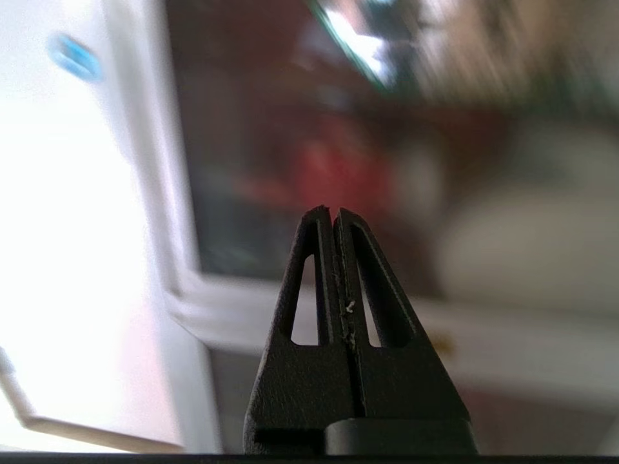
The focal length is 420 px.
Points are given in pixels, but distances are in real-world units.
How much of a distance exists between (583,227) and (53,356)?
114.0cm

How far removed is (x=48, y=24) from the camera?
59.9 cm

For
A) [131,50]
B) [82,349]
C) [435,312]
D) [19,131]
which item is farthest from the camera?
[82,349]

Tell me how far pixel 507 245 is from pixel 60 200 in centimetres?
74.8

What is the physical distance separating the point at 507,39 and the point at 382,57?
9.9 centimetres

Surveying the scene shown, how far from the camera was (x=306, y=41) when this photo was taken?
36.0cm

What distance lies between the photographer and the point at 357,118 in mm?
390

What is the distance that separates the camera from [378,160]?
0.408 metres

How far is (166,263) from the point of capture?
0.515 metres

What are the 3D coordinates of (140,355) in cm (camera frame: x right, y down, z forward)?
(-39.6, 28.8, 96.4)

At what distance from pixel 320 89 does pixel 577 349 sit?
1.344 feet

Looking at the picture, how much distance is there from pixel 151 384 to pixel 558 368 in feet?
2.902

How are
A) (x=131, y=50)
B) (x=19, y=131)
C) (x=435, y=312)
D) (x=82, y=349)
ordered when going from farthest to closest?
(x=82, y=349), (x=19, y=131), (x=435, y=312), (x=131, y=50)

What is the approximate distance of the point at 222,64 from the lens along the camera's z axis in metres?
0.380

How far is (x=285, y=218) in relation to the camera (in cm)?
45.6

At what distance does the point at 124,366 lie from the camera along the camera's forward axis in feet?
3.265

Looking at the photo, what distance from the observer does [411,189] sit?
42.0cm

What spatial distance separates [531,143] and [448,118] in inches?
3.09

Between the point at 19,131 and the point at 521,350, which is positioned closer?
the point at 521,350

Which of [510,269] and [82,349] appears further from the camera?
[82,349]

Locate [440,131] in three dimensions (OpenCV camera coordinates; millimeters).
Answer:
(118, -93, 386)

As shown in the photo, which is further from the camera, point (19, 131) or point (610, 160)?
point (19, 131)

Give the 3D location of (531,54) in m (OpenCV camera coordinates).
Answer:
(0.179, -0.144, 0.342)
